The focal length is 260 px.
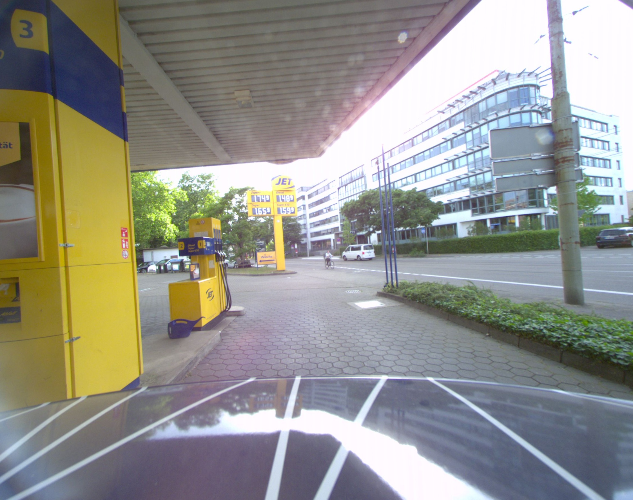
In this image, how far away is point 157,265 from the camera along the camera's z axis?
85.6 ft

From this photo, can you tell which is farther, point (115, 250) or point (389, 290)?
point (389, 290)

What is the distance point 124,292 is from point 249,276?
16740 mm

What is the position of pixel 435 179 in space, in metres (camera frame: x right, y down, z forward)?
(18.50, -11.07, 41.56)

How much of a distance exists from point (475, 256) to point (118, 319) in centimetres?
2935

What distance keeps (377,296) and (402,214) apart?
81.8 ft

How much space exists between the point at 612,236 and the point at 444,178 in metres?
20.7

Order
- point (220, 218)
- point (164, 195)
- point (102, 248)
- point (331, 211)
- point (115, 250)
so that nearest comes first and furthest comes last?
point (102, 248)
point (115, 250)
point (220, 218)
point (164, 195)
point (331, 211)

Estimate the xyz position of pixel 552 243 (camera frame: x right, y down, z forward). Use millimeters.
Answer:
(21541, -577, 25117)

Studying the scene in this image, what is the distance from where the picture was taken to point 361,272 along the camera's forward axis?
18.7 metres

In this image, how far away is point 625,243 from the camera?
2220cm

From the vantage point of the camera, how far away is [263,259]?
2304 cm

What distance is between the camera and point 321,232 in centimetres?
7680

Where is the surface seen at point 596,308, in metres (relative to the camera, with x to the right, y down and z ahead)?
(6.68, 1.40, 6.66)

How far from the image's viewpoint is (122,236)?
2.51 meters

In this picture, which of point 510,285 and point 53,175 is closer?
point 53,175

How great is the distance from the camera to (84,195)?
212 centimetres

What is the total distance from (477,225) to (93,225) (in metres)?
38.5

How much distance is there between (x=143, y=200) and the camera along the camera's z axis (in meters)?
32.3

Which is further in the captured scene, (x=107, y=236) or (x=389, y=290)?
(x=389, y=290)

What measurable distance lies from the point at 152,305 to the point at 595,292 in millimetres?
14685

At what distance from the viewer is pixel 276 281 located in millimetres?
16406

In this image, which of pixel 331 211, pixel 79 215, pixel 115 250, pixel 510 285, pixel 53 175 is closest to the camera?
pixel 53 175
